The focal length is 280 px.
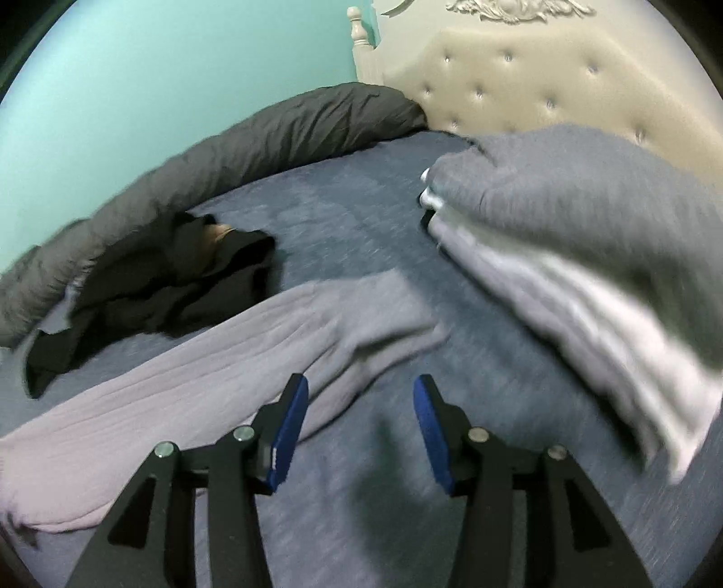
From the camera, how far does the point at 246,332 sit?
0.239 m

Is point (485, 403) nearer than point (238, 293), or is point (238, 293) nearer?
point (485, 403)

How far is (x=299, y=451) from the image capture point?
18.3cm

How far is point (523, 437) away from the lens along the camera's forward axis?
15.3cm

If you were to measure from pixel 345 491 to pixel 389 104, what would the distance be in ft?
2.632

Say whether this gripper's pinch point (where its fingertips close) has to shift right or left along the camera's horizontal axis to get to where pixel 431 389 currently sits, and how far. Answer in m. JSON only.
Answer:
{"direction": "right", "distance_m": 0.026}

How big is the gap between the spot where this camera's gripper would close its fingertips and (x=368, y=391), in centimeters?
8.4

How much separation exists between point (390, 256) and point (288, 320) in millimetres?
146

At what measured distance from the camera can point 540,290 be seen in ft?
0.507

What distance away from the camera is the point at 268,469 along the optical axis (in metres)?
0.067

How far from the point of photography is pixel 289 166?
62.9cm

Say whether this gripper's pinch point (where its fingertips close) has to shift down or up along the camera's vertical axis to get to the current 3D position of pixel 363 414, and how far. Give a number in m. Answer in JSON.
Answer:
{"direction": "down", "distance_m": 0.038}

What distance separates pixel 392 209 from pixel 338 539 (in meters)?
0.406

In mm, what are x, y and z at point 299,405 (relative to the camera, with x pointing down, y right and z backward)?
(35, -24, -101)

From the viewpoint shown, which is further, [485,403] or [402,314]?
[402,314]

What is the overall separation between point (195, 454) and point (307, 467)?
0.406ft

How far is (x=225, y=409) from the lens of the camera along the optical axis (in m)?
0.187

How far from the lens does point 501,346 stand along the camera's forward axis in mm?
207

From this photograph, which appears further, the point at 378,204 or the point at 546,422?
the point at 378,204

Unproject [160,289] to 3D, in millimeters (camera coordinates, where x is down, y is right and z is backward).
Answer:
(-30, -261, -294)

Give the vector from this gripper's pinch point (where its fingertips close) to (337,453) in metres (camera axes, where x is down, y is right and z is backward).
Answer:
(0.063, -0.018, -0.049)

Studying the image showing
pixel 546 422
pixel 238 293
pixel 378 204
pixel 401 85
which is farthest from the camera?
pixel 401 85

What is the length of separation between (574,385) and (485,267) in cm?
12.4

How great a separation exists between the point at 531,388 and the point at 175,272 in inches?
15.14

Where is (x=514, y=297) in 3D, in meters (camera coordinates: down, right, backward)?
(-0.012, 0.115, -0.188)

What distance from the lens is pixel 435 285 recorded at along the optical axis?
0.901 feet

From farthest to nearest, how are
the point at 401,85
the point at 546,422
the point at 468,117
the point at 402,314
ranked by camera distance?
the point at 401,85
the point at 468,117
the point at 402,314
the point at 546,422
